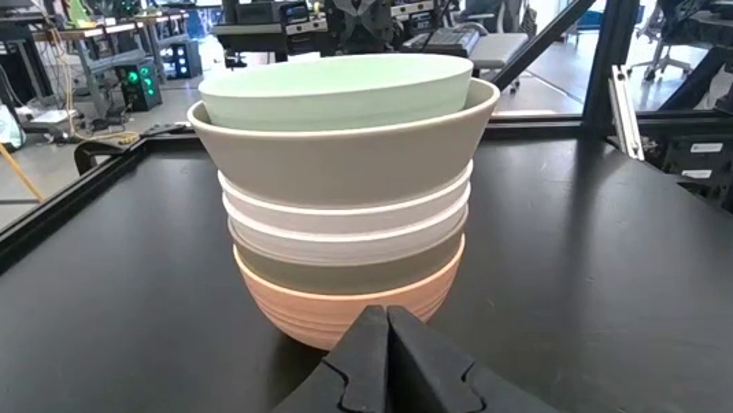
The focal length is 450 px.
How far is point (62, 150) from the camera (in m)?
4.001
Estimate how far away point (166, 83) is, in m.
5.806
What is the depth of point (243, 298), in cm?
37.3
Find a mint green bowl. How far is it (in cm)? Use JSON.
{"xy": [252, 104], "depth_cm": 19.2}
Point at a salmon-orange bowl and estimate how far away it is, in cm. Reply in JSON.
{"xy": [313, 316], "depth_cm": 22.8}
